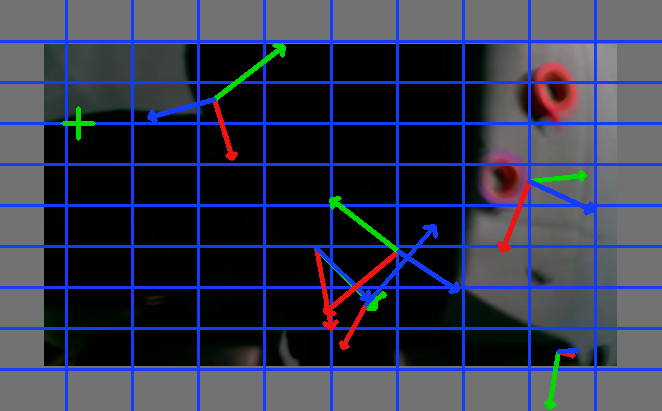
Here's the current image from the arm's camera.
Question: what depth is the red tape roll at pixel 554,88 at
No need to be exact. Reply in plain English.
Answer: Relative to the camera, the red tape roll at pixel 554,88 sits at a depth of 25 cm.

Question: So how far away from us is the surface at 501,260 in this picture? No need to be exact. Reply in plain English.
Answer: From where the picture was taken, the surface at 501,260 is about 24 cm away.

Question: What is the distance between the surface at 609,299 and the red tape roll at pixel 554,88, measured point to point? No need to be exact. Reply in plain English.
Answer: The direct distance between the surface at 609,299 and the red tape roll at pixel 554,88 works out to 24 cm.

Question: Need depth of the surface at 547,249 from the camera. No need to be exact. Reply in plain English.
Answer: From the lens, the surface at 547,249 is about 25 cm away.

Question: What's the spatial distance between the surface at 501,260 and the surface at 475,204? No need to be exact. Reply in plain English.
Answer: The distance from the surface at 501,260 to the surface at 475,204 is 6 cm.

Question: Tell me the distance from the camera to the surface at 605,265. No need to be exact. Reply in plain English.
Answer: The depth of the surface at 605,265 is 26 cm.

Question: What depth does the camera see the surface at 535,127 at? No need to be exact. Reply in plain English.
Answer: The distance from the camera to the surface at 535,127 comes out to 25 cm.

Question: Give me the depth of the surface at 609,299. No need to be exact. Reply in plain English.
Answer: The surface at 609,299 lies at roughly 26 cm from the camera.

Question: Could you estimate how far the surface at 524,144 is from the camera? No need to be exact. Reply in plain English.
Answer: From the lens, the surface at 524,144 is about 25 cm away.

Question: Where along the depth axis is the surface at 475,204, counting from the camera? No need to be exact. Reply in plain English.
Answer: In camera coordinates, the surface at 475,204 has a depth of 24 cm.

